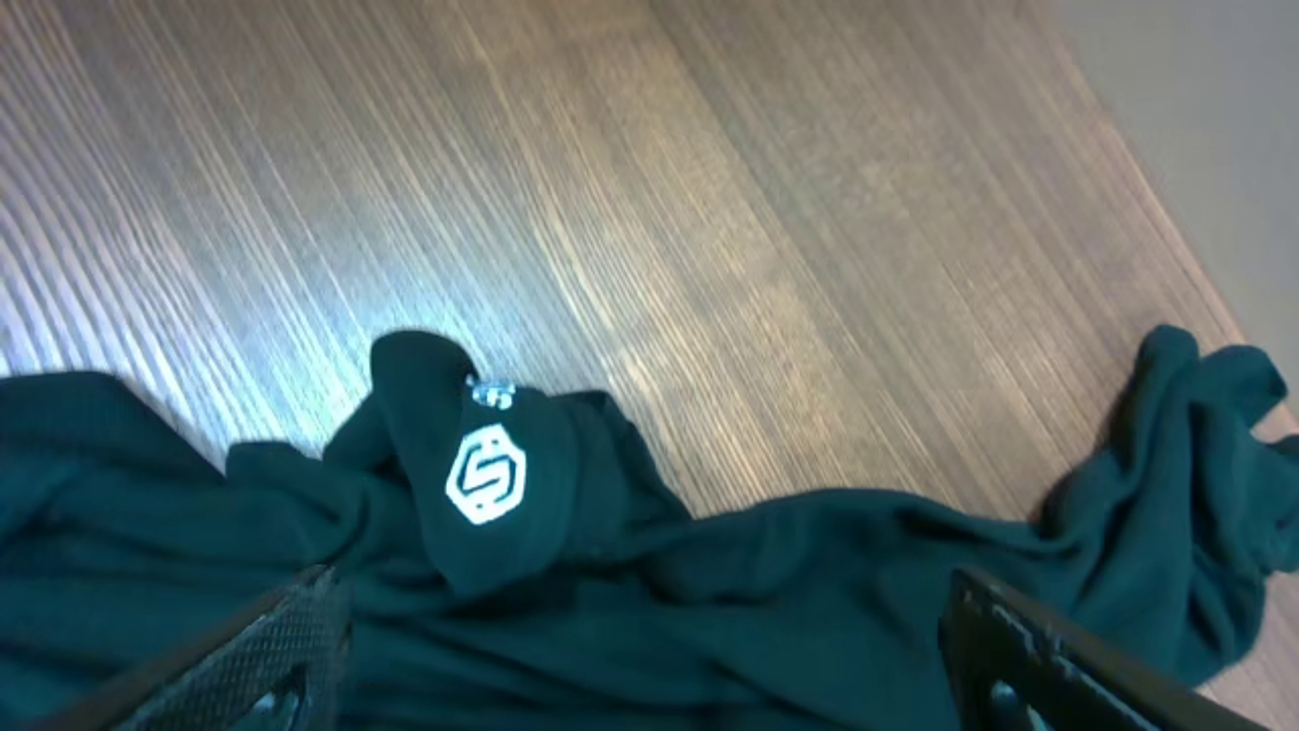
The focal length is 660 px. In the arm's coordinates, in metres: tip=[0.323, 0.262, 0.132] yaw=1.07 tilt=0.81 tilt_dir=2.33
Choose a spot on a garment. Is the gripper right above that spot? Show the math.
Garment: pixel (565, 608)
Spot straight below the gripper: (518, 583)
Offset right in the image ≈ 0.015 m
Offset up in the image ≈ -0.007 m
Image right, in the arm's axes = (cos(yaw), sin(yaw)) = (cos(1.07), sin(1.07)) = (0.480, 0.877)
Image up, in the arm's axes = (-sin(yaw), cos(yaw)) = (-0.877, 0.480)
Move = offset right × image right + offset up × image up = 0.015 × (0.480, 0.877) + (-0.007) × (-0.877, 0.480) = (0.013, 0.010) m
Goal = tip + move = (0.323, 0.262) + (0.013, 0.010) = (0.336, 0.272) m
Length of the move = √(0.013² + 0.010²) = 0.016 m
Lined up (within 0.02 m)? 0.016 < 0.02, so yes
